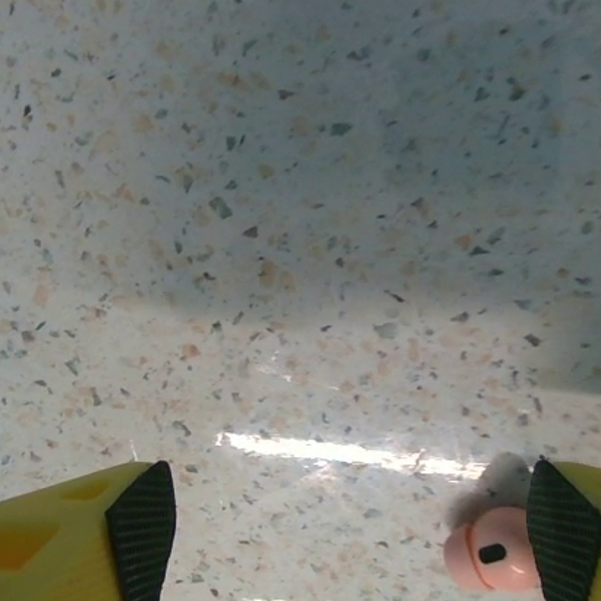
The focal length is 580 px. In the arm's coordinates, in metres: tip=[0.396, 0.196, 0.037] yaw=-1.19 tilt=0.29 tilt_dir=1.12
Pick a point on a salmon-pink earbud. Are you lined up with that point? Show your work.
Salmon-pink earbud: at (487, 553)
Spot straight below the gripper: (373, 414)
Error right in the image: about 0.023 m
Error up in the image: about -0.023 m
Image right, in the arm's axes = (cos(yaw), sin(yaw)) = (cos(-1.19), sin(-1.19)) = (0.372, -0.928)
Image up, in the arm's axes = (-sin(yaw), cos(yaw)) = (0.928, 0.372)
Move = error right * image right + error up * image up = 0.023 * (0.372, -0.928) + (-0.023) * (0.928, 0.372) = (-0.013, -0.030) m
Goal = tip + move = (0.396, 0.196) + (-0.013, -0.030) = (0.383, 0.166) m
Length of the move = sqrt((-0.013)^2 + (-0.030)^2) = 0.033 m
Lined up (within 0.02 m)? 0.033 >= 0.02, so no
